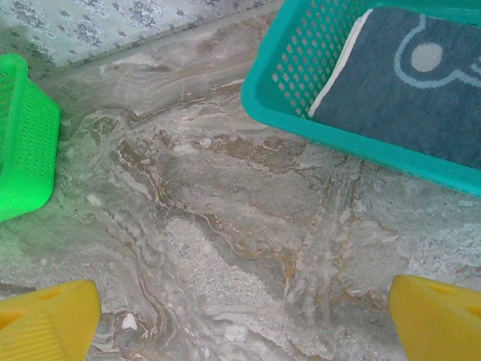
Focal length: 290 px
Is the dark towel at (406, 90) more or less of a hazard to an arm working on the right side of the view than to one on the left?
=> More.
To centre the dark towel at (406, 90) in the photo, should the camera be panned right or left?
=> Right.
Would the part of the green basket at (26, 144) survive a crop that discards the right half of the image?
=> Yes.
